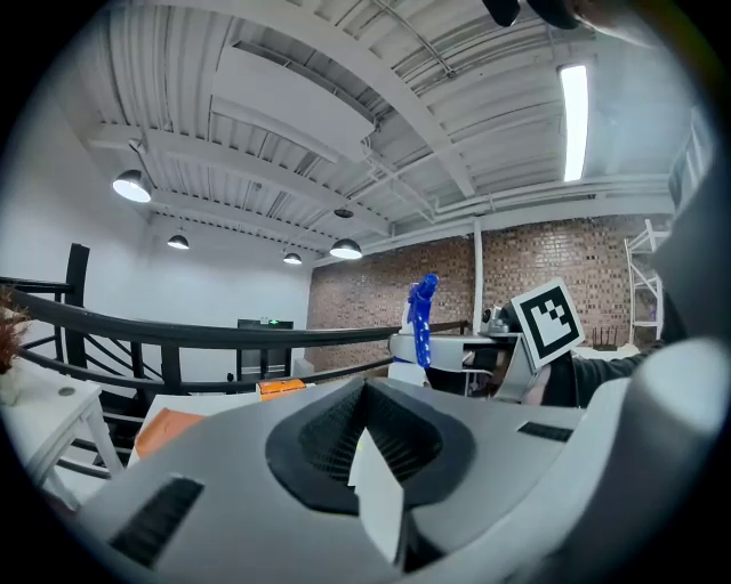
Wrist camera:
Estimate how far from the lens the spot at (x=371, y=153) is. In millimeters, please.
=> Estimated at 1771 millimeters.
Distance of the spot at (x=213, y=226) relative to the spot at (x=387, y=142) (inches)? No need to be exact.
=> Around 236 inches.
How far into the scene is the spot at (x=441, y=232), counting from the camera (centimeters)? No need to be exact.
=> That's 350 centimeters.
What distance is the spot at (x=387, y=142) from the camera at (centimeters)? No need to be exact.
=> I'd estimate 189 centimeters.
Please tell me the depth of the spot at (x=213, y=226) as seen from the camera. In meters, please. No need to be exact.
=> It's roughly 4.44 meters from the lens.
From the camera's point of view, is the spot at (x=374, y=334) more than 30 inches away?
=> Yes
